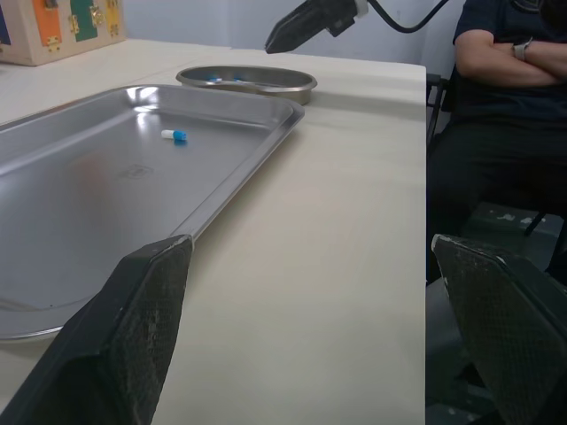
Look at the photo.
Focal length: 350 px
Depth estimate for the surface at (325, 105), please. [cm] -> 40.8 centimeters
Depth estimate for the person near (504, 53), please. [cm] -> 101.9 centimeters
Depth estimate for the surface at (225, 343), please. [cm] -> 13.6 centimeters
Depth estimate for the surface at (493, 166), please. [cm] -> 90.3 centimeters
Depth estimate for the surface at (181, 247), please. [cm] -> 9.2 centimeters
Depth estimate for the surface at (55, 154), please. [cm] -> 27.5 centimeters
